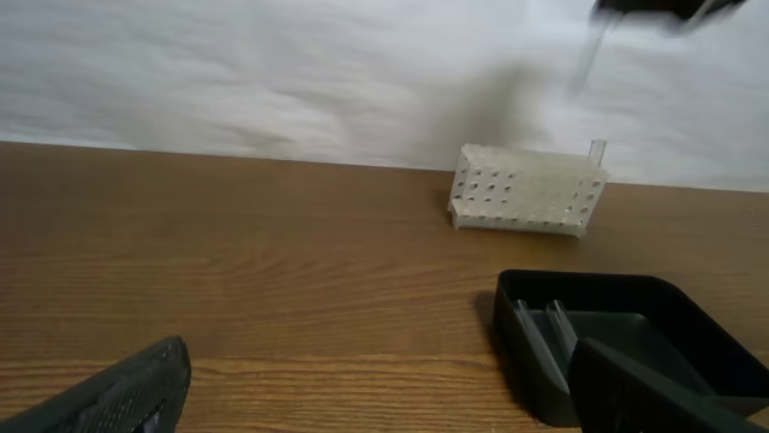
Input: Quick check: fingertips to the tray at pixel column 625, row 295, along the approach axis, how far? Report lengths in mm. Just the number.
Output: 241
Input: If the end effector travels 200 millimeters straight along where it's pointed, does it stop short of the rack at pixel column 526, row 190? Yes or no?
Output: yes
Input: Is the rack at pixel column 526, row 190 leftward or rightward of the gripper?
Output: right
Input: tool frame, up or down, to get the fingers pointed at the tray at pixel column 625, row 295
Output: down
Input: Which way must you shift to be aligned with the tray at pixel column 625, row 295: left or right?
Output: right
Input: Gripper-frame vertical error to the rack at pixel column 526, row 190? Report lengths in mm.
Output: 110 down
